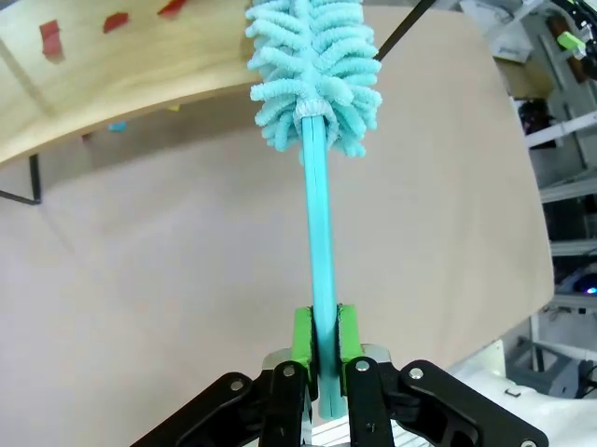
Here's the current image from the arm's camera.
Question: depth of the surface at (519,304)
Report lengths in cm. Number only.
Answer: 51.9

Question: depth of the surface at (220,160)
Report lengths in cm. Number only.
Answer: 41.3

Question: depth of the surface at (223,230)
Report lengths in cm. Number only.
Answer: 40.8

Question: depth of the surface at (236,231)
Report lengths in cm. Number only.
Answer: 41.2

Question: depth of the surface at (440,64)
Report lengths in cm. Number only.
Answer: 50.7

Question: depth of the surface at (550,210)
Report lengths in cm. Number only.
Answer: 146.4

